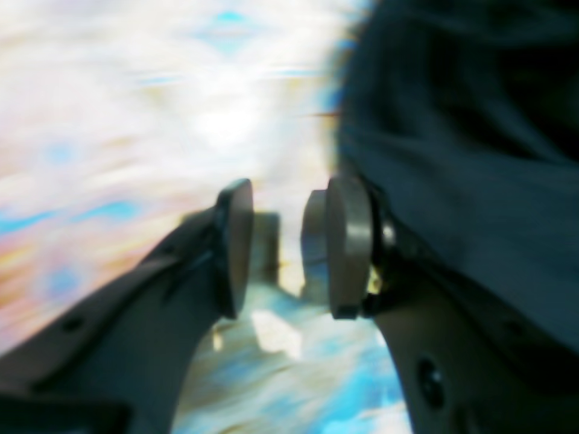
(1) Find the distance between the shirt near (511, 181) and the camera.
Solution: 13.8 cm
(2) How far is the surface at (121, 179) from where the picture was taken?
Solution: 12.4 cm
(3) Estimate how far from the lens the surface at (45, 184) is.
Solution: 12.1 cm
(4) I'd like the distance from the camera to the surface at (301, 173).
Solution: 12.9 cm
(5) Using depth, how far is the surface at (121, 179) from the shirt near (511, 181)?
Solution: 15.9 cm
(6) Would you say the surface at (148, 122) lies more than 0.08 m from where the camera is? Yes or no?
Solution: yes
